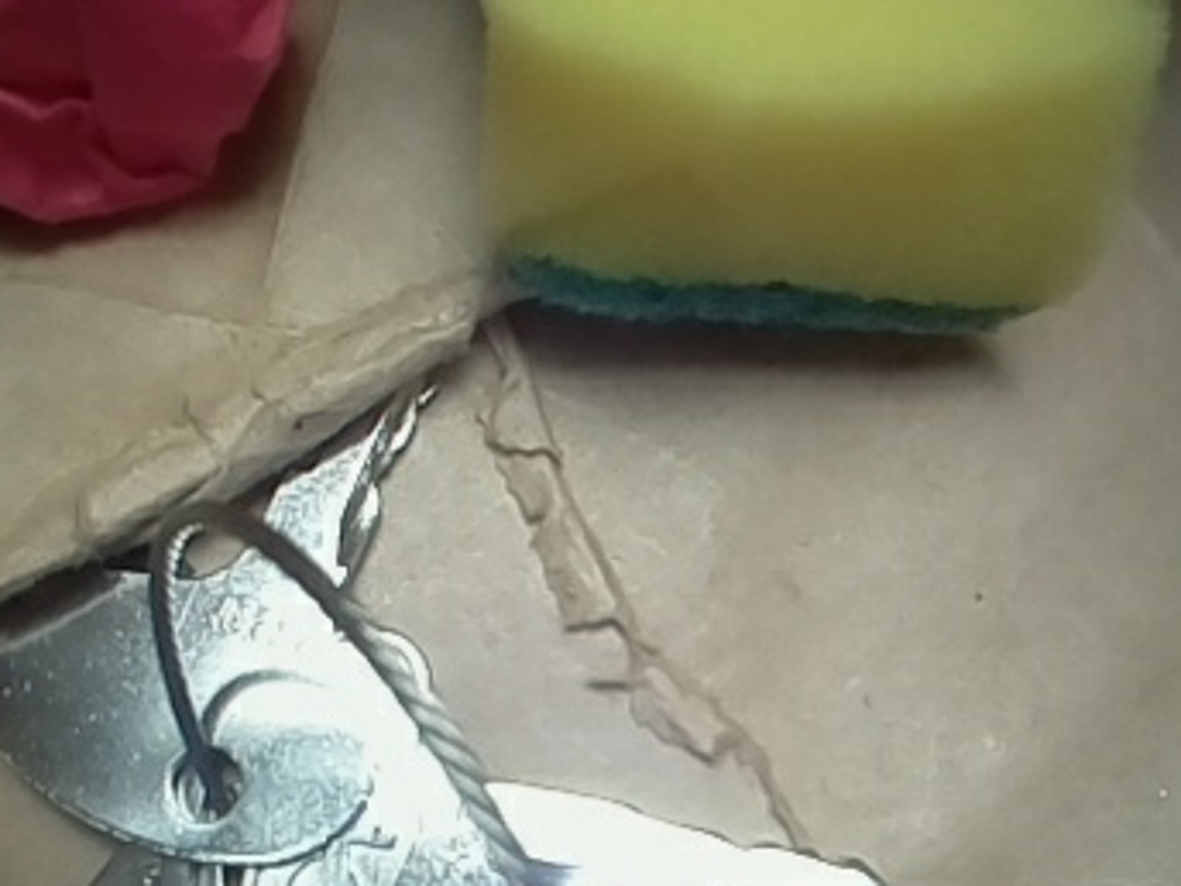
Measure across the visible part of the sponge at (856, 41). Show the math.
Physical span ≈ 4.4 cm
Edge pixels: (489, 41), (1162, 41)
Span in pixels = 1162 - 489 = 673 px
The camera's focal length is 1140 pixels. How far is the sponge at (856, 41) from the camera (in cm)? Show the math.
Distance = focal length · physical span / span in pixels = 1140 · 4.4 / 673 = 7.5 cm
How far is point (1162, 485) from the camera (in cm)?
9.8
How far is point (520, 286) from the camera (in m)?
0.092
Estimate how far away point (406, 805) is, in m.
0.089
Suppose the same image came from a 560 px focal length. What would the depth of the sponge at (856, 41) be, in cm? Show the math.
Distance = focal length · physical span / span in pixels = 560 · 4.4 / 673 = 3.7 cm
